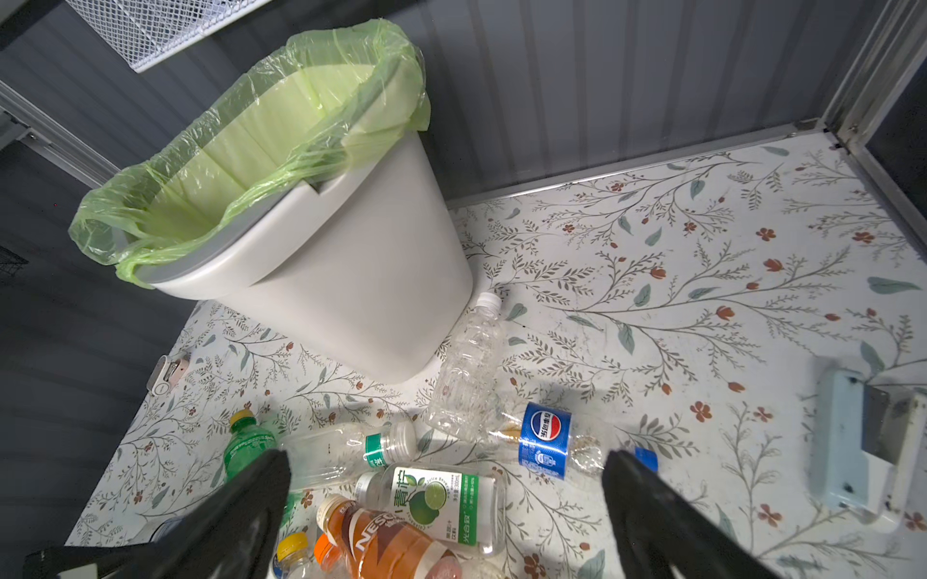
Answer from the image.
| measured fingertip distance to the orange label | 219 millimeters |
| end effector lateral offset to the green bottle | left 248 millimeters |
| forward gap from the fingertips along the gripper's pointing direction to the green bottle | 231 millimeters |
